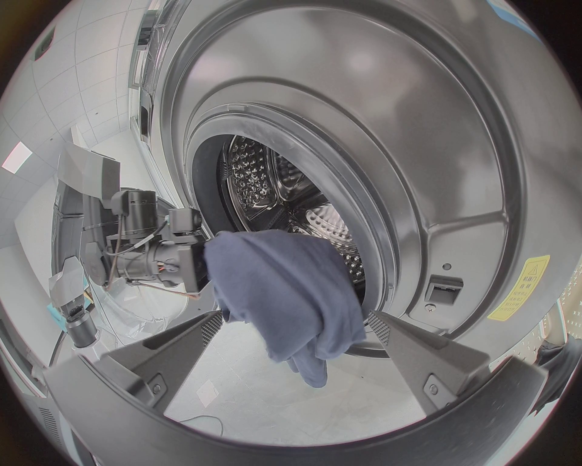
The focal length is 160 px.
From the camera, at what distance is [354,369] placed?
0.29 metres

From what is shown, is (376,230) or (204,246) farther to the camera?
(204,246)

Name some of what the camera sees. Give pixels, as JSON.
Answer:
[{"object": "garment", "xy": [286, 292]}]

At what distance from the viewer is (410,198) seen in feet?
0.21

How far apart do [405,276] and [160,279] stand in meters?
0.25

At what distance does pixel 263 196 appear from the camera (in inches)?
20.09

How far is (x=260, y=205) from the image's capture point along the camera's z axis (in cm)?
49.6

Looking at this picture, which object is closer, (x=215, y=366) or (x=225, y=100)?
(x=225, y=100)

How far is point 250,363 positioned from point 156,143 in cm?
71.3

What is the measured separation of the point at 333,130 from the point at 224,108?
8.7 cm

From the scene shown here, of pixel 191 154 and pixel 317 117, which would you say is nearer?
pixel 317 117

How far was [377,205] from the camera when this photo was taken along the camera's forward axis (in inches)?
2.96

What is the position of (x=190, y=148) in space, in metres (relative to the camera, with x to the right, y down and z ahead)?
(-0.118, -0.099, 0.152)

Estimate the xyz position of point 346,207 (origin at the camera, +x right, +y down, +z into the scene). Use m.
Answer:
(0.031, -0.014, 0.084)

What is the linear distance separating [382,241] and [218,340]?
0.81m

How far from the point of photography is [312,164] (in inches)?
3.19

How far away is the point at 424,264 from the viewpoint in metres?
0.07

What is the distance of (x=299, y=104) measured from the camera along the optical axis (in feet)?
0.22
